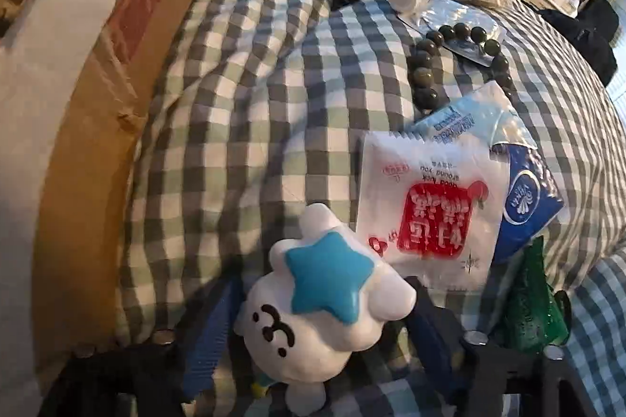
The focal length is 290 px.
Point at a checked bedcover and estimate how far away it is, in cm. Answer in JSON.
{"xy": [257, 95], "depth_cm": 13.4}
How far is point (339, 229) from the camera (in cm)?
9.8
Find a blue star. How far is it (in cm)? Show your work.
Position in the image: (328, 308)
Opposite edges: (318, 311), (336, 231)
Apparent size = √((336 − 318)² + (311 − 231)²) = 82 px
True size ≈ 2.6 cm
Distance = focal length × true size ÷ apparent size = 290 × 2.6 ÷ 82 = 9.2 cm
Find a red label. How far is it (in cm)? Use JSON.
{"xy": [432, 208], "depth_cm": 12.0}
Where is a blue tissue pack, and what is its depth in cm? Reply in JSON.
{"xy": [527, 199], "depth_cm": 11.8}
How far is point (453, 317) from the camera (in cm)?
8.4
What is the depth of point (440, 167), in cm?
11.7
